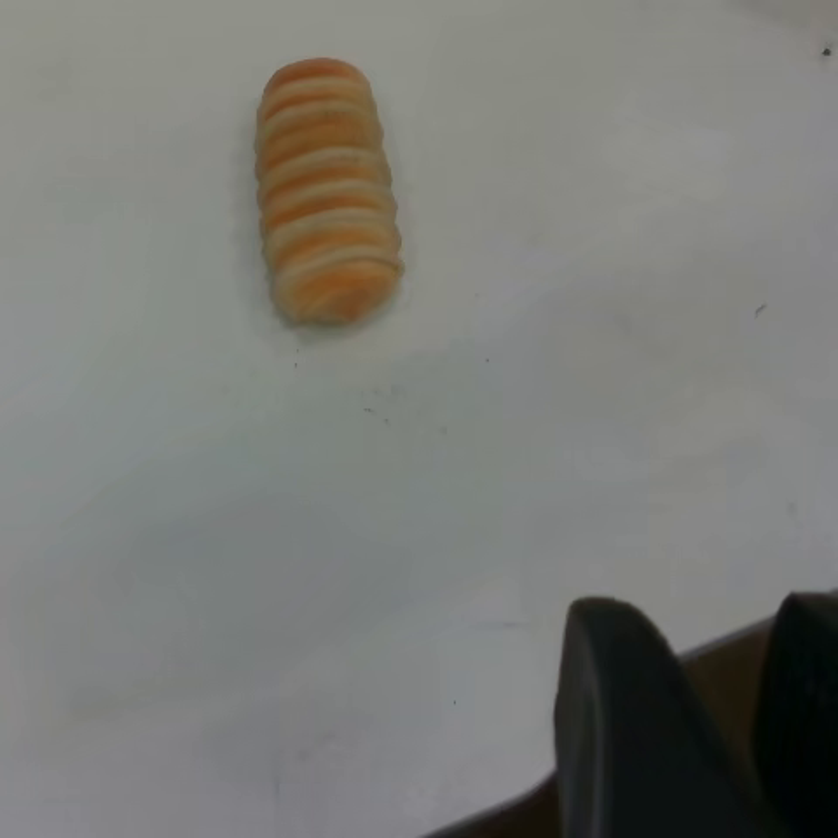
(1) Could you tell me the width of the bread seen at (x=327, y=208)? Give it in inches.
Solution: The width of the bread seen at (x=327, y=208) is 2.3 in.
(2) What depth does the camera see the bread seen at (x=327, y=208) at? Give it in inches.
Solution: In this image, the depth of the bread seen at (x=327, y=208) is roughly 18.4 in.
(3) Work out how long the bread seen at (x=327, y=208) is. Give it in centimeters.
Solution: At its longest, the bread seen at (x=327, y=208) measures roughly 12.8 cm.
